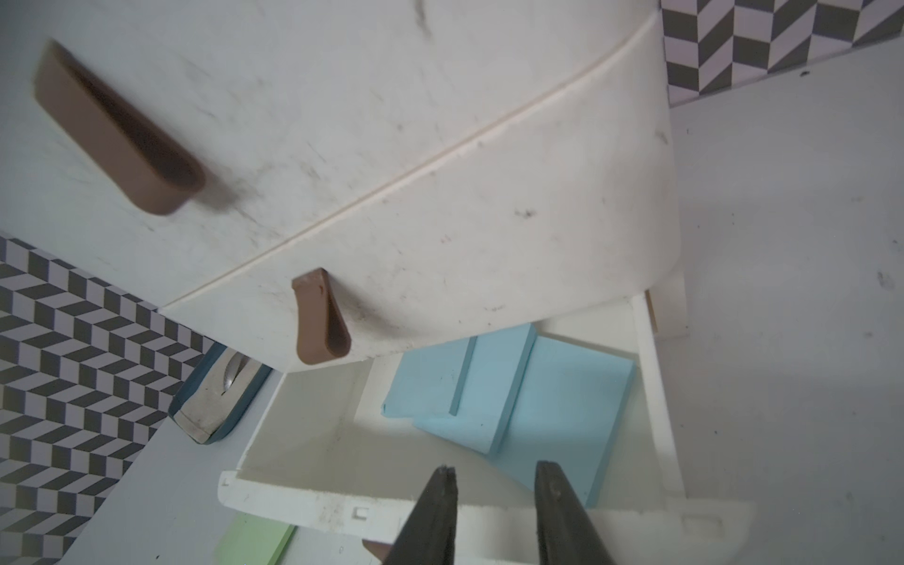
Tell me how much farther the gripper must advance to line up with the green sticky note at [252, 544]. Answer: 2.9 inches
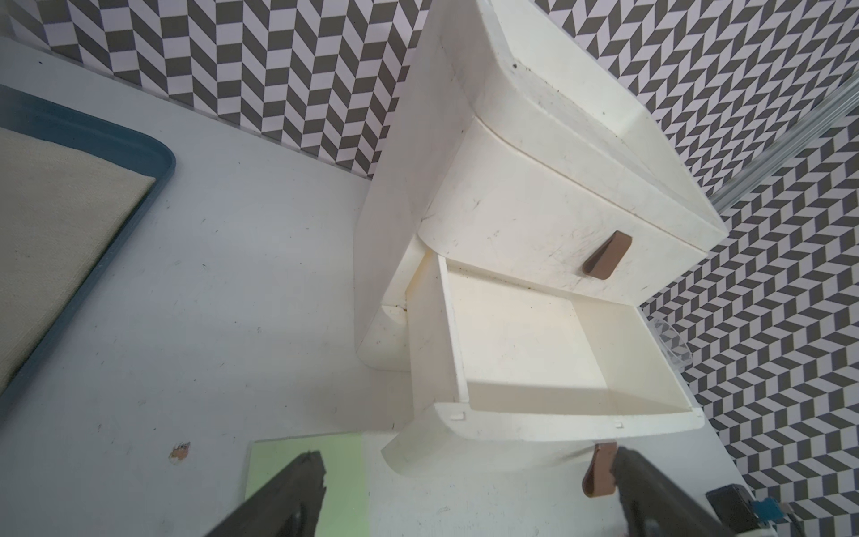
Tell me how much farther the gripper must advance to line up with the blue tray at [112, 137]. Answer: 10.3 inches
